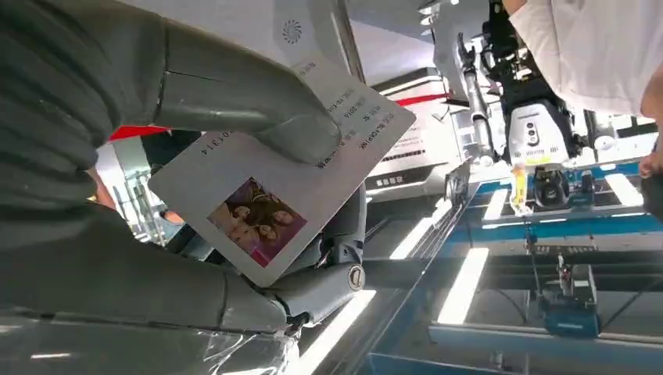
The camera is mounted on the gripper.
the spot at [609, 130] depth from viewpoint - 1.74 meters.
